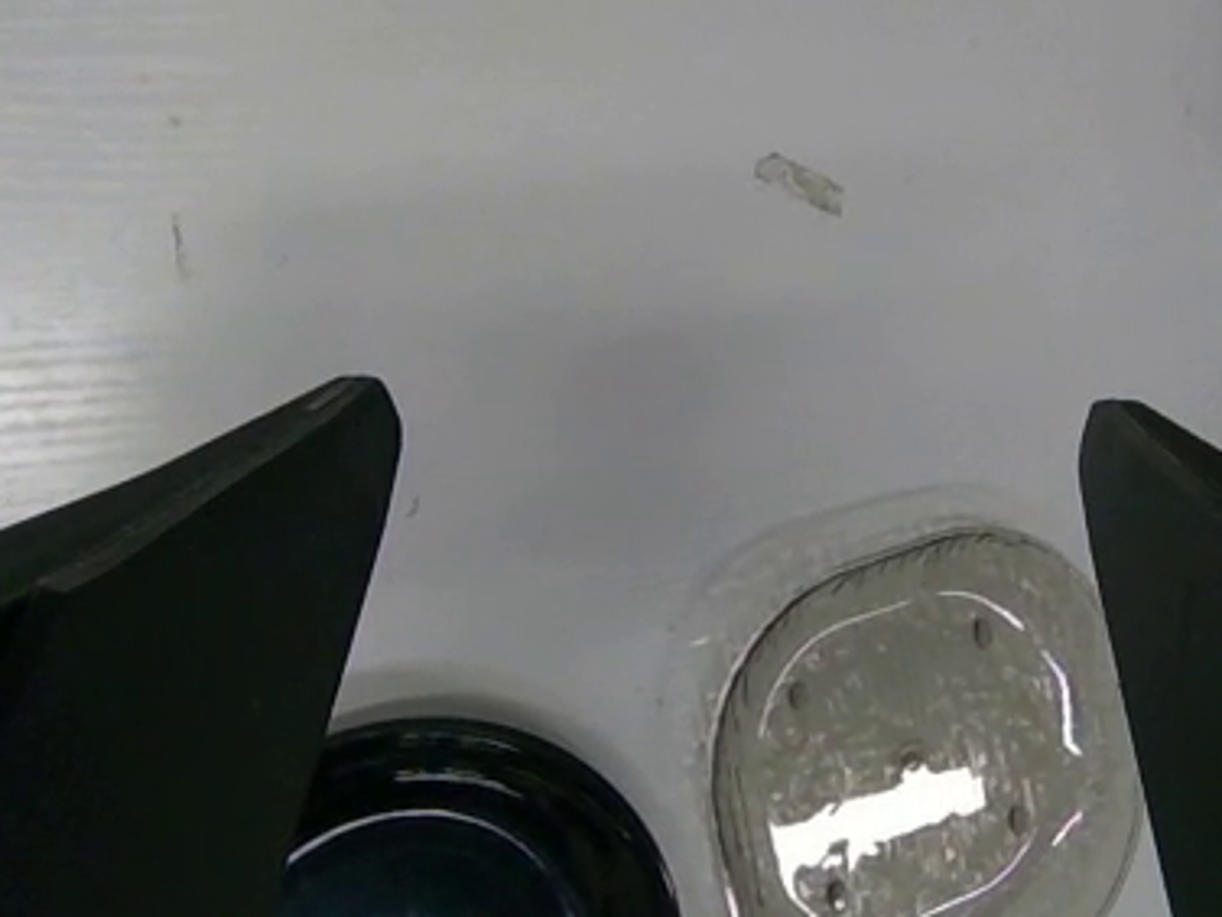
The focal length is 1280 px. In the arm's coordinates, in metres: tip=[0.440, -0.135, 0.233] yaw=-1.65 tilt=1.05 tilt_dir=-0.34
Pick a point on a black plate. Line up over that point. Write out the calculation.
Black plate: pixel (476, 892)
Where the gripper would land: (442, 410)
Error right in the image ~ 0.012 m
Error up in the image ~ -0.126 m
Image right, in the arm's axes = (cos(yaw), sin(yaw)) = (cos(-1.65), sin(-1.65)) = (-0.079, -0.997)
Image up, in the arm's axes = (-sin(yaw), cos(yaw)) = (0.997, -0.079)
Move = error right * image right + error up * image up = 0.012 * (-0.079, -0.997) + (-0.126) * (0.997, -0.079) = (-0.127, -0.002) m
Goal = tip + move = (0.440, -0.135) + (-0.127, -0.002) = (0.313, -0.137) m
Length of the move = sqrt((-0.127)**2 + (-0.002)**2) = 0.127 m
Already lined up (within 0.02 m)? 0.127 >= 0.02, so no
